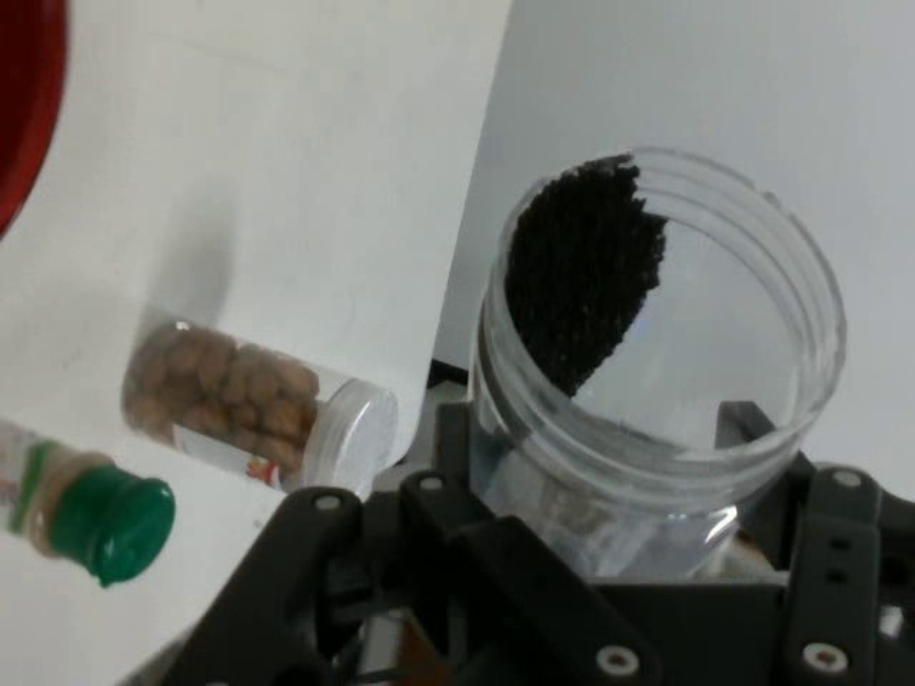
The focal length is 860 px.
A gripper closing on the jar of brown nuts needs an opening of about 6.0 centimeters.
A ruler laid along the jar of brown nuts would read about 13.3 centimeters.
